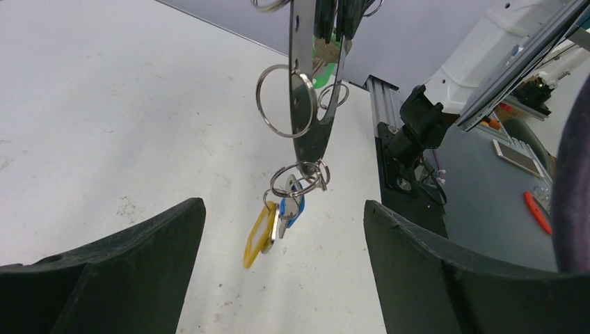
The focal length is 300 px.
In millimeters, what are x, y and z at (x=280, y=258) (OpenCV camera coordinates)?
(-17, 110, 377)

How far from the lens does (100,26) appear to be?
54.1 centimetres

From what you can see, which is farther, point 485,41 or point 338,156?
point 338,156

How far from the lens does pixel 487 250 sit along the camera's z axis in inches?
21.20

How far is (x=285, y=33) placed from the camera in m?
0.773

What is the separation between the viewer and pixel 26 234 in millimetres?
292

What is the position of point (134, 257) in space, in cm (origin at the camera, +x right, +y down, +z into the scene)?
(-4.5, 2.5, 8.5)

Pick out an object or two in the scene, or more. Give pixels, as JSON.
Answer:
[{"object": "blue key", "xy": [291, 205]}, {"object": "keyring", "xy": [303, 104]}]

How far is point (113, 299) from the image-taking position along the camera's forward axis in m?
0.076

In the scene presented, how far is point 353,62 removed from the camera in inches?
31.79

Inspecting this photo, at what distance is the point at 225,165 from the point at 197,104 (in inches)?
5.22

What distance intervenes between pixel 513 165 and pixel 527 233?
0.262m

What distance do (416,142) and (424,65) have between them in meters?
0.344

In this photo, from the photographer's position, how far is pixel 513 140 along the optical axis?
3.104ft

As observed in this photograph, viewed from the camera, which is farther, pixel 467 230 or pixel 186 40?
pixel 186 40

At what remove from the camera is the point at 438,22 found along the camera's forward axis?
2.325ft

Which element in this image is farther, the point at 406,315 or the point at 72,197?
the point at 72,197

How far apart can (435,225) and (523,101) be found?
1.177m
